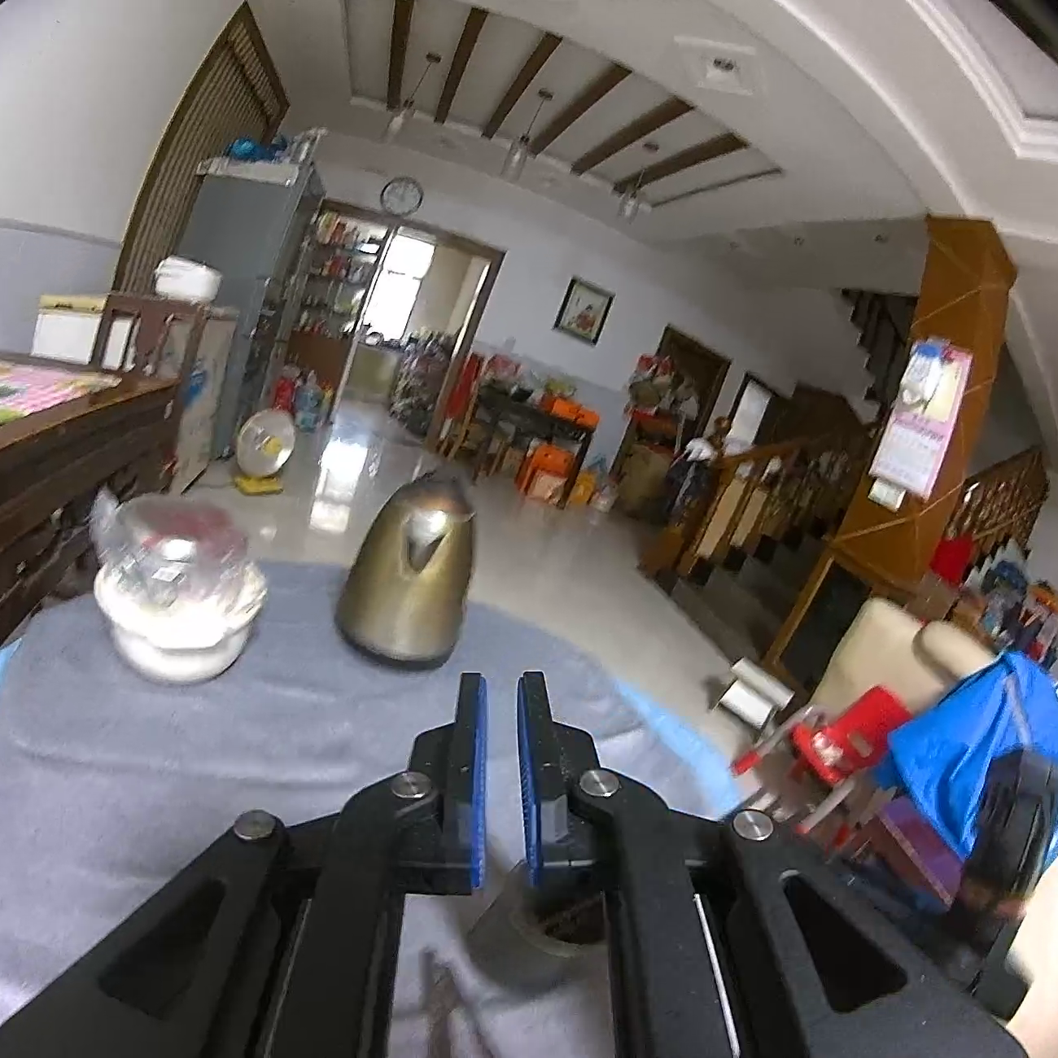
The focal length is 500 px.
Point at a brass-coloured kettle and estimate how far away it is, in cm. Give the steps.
Pixel: (408, 582)
Endpoints: (387, 661), (435, 477)
Size in pixels = sqrt((435 - 387)^2 + (661 - 477)^2) = 190 px
Actual size: about 22.8 cm
Depth = focal length * actual size / size in pixels = 500 * 22.8 / 190 = 60.0 cm
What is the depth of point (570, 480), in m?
4.60
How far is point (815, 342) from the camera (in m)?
4.61
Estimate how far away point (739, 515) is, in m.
3.20
